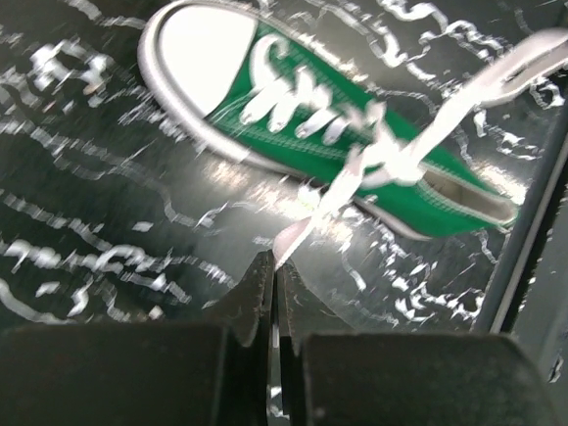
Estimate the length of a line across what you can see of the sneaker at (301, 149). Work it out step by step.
Real size ~ 23.7 cm
Endpoints: (153, 93), (499, 225)
Apparent size = sqrt((499 - 153)**2 + (225 - 93)**2) = 370 px
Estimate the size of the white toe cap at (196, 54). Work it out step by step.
Real size ~ 5.5 cm
Endpoints: (180, 88), (221, 8)
Apparent size = sqrt((221 - 180)**2 + (88 - 8)**2) = 90 px
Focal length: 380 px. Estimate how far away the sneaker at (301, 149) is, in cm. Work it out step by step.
Distance = focal length * real size / apparent size = 380 * 23.7 / 370 = 24.3 cm
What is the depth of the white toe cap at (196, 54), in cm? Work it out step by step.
Distance = focal length * real size / apparent size = 380 * 5.5 / 90 = 23.2 cm
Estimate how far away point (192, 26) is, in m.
0.22
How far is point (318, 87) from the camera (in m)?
0.23
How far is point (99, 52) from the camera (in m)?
0.24
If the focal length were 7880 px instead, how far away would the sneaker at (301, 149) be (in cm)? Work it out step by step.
Distance = focal length * real size / apparent size = 7880 * 23.7 / 370 = 504.7 cm
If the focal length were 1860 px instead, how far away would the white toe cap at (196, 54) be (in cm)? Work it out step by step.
Distance = focal length * real size / apparent size = 1860 * 5.5 / 90 = 113.7 cm
